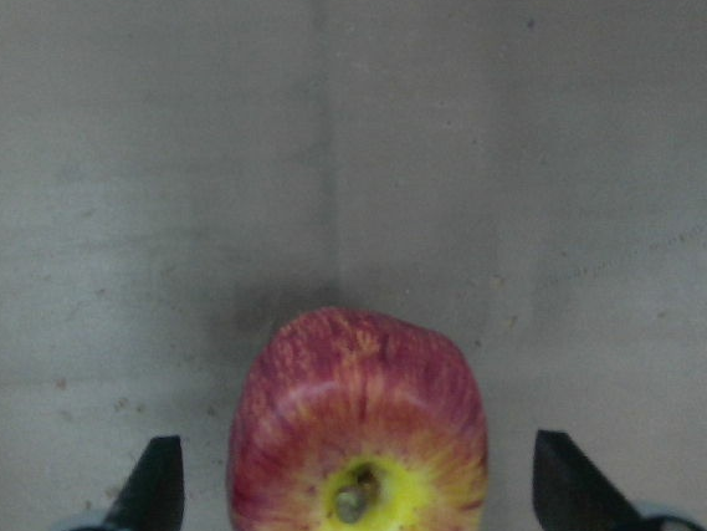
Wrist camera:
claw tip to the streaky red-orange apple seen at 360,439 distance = 4.5 cm.
